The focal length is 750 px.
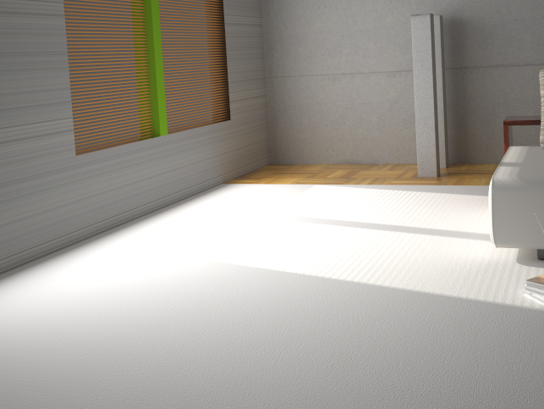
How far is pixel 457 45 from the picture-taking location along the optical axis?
8.27 m

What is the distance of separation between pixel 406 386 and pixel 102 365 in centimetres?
136

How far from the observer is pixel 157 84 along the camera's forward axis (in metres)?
6.85

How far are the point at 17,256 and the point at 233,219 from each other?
1.80 m

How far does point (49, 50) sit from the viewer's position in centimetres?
544

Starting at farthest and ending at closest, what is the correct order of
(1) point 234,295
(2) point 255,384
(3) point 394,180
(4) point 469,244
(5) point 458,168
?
(5) point 458,168
(3) point 394,180
(4) point 469,244
(1) point 234,295
(2) point 255,384

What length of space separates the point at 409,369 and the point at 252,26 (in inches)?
249

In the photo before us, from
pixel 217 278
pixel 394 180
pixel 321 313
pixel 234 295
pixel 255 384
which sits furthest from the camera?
pixel 394 180

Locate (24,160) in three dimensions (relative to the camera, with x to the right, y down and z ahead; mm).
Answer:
(-1723, -310, 5255)

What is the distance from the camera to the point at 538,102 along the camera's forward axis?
26.5 ft

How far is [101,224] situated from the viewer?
6.14m

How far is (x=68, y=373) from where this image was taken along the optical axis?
343 centimetres

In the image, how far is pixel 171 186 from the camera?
715 cm

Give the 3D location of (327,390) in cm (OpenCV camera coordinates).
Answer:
(22, 73, 308)

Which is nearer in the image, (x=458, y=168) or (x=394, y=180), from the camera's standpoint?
(x=394, y=180)

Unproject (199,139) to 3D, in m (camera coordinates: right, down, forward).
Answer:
(-0.74, -0.67, 7.64)

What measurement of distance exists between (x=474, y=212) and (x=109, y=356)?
347cm

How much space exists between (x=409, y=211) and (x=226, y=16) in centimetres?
332

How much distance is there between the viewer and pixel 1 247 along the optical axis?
510 cm

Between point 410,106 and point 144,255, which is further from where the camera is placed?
point 410,106

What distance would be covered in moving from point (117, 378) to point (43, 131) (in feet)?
8.63

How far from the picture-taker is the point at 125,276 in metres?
4.87
